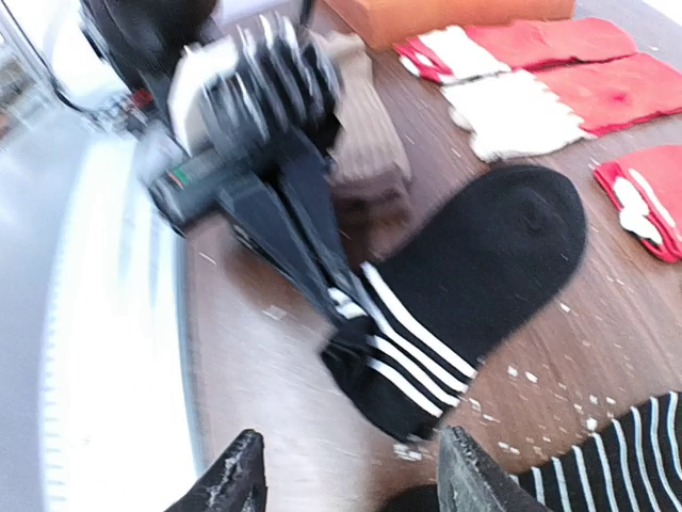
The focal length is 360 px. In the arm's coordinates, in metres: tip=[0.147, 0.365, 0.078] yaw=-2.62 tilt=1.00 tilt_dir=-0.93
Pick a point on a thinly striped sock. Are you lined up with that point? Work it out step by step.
Thinly striped sock: pixel (626, 468)
Where the gripper would land if lowered straight down: (379, 452)
Offset right in the image ≈ 0.115 m
Offset up in the image ≈ -0.028 m
Image right, in the arm's axes = (cos(yaw), sin(yaw)) = (cos(-2.62), sin(-2.62)) = (-0.867, -0.498)
Image up, in the arm's axes = (-sin(yaw), cos(yaw)) = (0.498, -0.867)
Move = offset right × image right + offset up × image up = 0.115 × (-0.867, -0.498) + (-0.028) × (0.498, -0.867) = (-0.114, -0.033) m
Goal = tip + move = (0.147, 0.365) + (-0.114, -0.033) = (0.033, 0.332) m
Distance to move = √((-0.114)² + (-0.033)²) = 0.119 m
Lined up (within 0.02 m)? 0.119 ≥ 0.02, so no
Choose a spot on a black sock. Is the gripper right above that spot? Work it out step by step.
Black sock: pixel (503, 245)
Where the gripper would land if lowered straight down: (379, 452)
Offset right in the image ≈ 0.073 m
Offset up in the image ≈ 0.095 m
Image right, in the arm's axes = (cos(yaw), sin(yaw)) = (cos(-2.62), sin(-2.62)) = (-0.867, -0.498)
Image up, in the arm's axes = (-sin(yaw), cos(yaw)) = (0.498, -0.867)
Move = offset right × image right + offset up × image up = 0.073 × (-0.867, -0.498) + 0.095 × (0.498, -0.867) = (-0.016, -0.119) m
Goal = tip + move = (0.147, 0.365) + (-0.016, -0.119) = (0.131, 0.246) m
Distance to move = √((-0.016)² + (-0.119)²) = 0.120 m
Lined up (within 0.02 m)? 0.120 ≥ 0.02, so no
